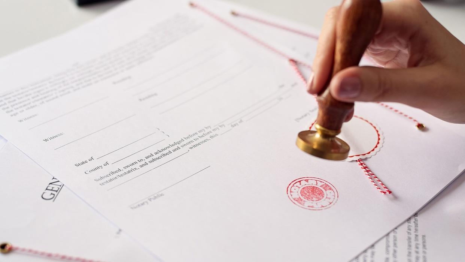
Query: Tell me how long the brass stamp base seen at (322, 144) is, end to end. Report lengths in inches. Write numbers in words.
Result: One inch
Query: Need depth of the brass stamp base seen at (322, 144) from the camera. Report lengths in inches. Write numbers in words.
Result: Twelve inches
